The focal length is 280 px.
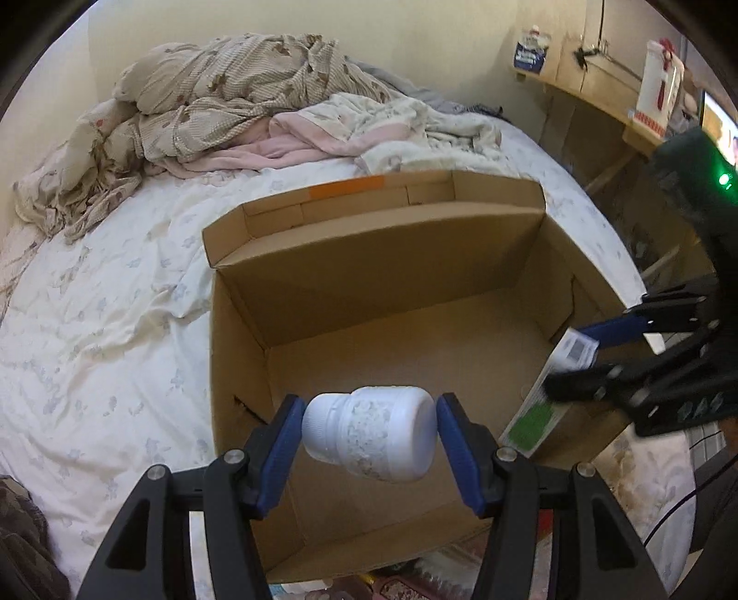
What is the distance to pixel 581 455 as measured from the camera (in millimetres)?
111

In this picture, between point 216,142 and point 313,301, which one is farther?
point 216,142

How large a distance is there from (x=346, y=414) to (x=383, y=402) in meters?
0.015

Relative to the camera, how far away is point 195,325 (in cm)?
26.4

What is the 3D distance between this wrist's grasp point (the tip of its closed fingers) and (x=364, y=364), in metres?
0.119

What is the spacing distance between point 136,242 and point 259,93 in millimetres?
412

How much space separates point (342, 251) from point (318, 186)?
18.5 cm

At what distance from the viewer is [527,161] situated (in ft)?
1.581

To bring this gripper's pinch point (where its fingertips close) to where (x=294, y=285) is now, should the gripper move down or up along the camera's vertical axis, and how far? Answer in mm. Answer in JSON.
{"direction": "up", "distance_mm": 63}

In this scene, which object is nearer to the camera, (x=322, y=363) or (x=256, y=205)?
(x=322, y=363)

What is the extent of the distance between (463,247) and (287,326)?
0.168m

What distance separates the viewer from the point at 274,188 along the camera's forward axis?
0.401 meters

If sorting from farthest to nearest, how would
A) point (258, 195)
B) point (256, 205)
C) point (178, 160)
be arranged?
point (178, 160), point (258, 195), point (256, 205)

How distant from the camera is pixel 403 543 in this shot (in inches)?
4.19

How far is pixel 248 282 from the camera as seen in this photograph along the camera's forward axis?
193 mm

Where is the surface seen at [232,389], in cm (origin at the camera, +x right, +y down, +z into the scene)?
(-8.1, 3.9, 15.0)

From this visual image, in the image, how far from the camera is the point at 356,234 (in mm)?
191

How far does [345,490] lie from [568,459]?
0.514ft

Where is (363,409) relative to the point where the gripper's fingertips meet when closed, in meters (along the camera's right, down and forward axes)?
(-0.003, -0.002, -0.027)

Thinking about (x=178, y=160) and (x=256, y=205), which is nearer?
(x=256, y=205)

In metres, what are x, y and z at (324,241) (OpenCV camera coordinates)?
(-0.031, -0.056, 0.188)

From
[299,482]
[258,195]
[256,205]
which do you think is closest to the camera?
[299,482]

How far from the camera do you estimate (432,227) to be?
0.204m

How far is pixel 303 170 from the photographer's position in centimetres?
43.3

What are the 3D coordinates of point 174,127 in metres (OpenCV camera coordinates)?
(-0.454, -0.453, 0.422)

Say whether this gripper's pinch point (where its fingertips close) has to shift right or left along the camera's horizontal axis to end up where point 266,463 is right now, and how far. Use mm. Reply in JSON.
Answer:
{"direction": "left", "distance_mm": 30}

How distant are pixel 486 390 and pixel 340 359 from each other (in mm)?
134
